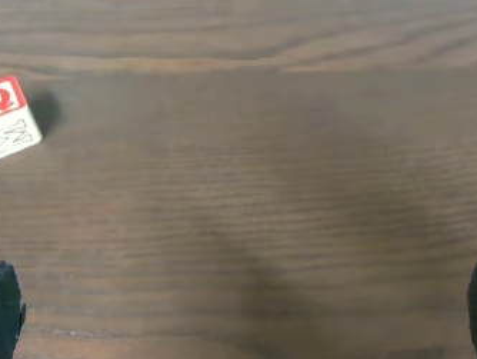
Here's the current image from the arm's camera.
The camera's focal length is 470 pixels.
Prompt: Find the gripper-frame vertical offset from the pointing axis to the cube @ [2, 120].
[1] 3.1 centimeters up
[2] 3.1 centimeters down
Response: 2

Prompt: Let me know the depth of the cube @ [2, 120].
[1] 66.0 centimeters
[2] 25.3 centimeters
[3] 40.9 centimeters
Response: 2

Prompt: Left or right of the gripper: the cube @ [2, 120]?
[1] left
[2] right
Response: 1

